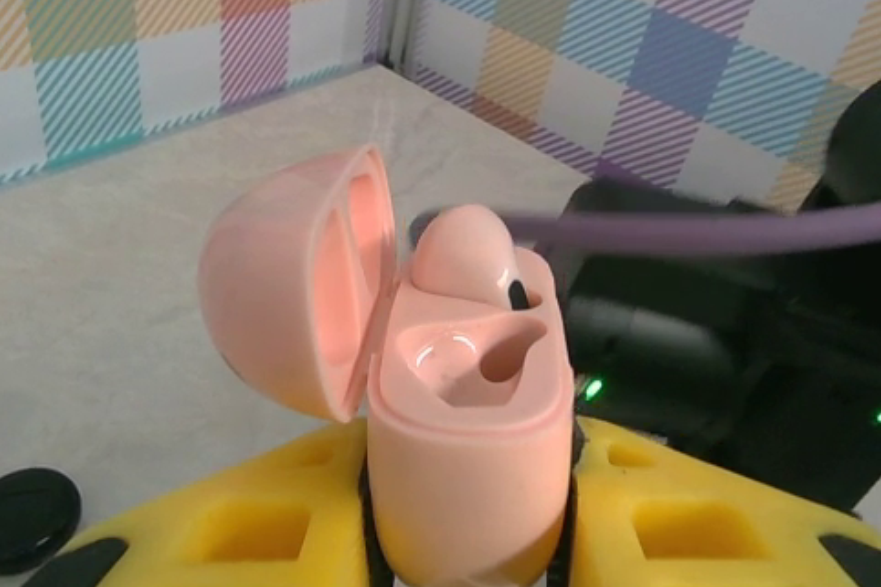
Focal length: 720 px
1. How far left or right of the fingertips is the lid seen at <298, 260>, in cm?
left: 1.7 cm
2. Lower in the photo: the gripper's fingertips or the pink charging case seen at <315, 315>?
the gripper's fingertips
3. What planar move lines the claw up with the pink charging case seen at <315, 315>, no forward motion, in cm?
left: 1.5 cm, then up: 3.2 cm
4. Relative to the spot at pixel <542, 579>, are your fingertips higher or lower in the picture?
higher
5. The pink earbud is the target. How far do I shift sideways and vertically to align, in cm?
left: 0.1 cm, then up: 2.7 cm
